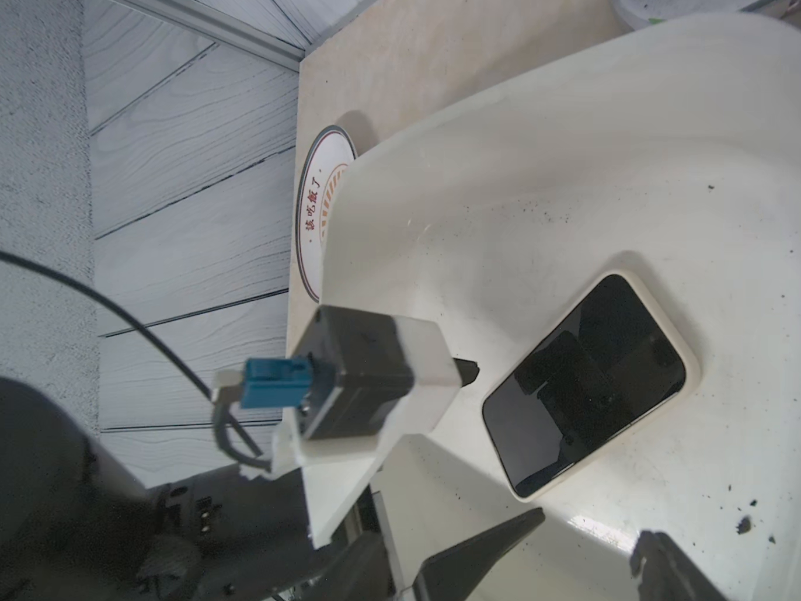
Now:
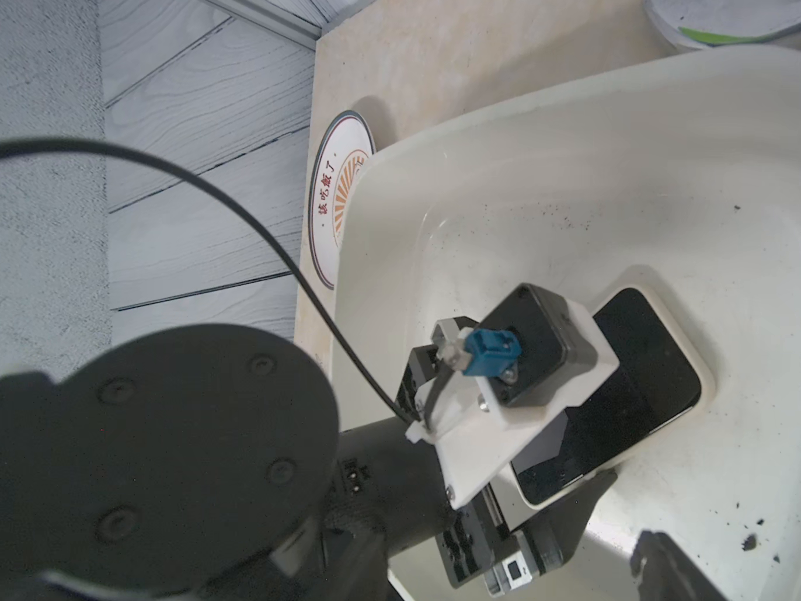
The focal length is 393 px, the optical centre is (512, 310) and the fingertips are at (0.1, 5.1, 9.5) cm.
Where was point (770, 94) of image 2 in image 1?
[727, 61]
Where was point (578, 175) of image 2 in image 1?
[555, 168]
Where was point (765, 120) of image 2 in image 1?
[727, 90]
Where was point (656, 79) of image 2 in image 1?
[616, 57]
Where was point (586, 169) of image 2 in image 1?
[563, 161]
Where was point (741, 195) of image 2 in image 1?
[715, 175]
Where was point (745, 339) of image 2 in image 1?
[727, 317]
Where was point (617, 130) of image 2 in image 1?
[587, 116]
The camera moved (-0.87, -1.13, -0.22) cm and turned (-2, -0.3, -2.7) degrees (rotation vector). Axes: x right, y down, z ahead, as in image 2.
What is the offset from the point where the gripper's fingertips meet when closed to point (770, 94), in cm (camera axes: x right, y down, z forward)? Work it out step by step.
In image 1: (727, 61)
Lens distortion: small, but non-square pixels can throw off triangulation
Depth by eye ≈ 12.1 cm
Right of the camera ≈ 8.0 cm
Down from the camera ≈ -6.2 cm
From the fingertips = (right, down, depth) - fingertips = (8.0, -6.2, 12.1) - (0.1, 5.1, 9.5) = (7.9, -11.3, 2.6) cm
Is that point where the fingertips would close? no
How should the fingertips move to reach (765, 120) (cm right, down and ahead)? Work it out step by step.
In image 1: (727, 90)
Lens distortion: small
Corrected for the turn = (727, 90) rotated by (2, 0.3, 2.7) degrees = (745, 82)
Parallax in y = 82 - 120 = -38 px
Pixels from centre = 82 - 310 = -228 px
Depth = (focal length · move down - pixels from centre · move ahead) / parallax = (393 · (-1.13) - (-228) · (-0.22)) / (-38) = (-444.09 - 50.16) / (-38) = -494.25 / (-38) = 13.0 cm
Right of the camera ≈ 8.4 cm
Down from the camera ≈ -5.9 cm
From the fingertips = (right, down, depth) - fingertips = (8.4, -5.9, 13.0) - (0.1, 5.1, 9.5) = (8.3, -11.0, 3.5) cm
Is that point where the fingertips would close? no
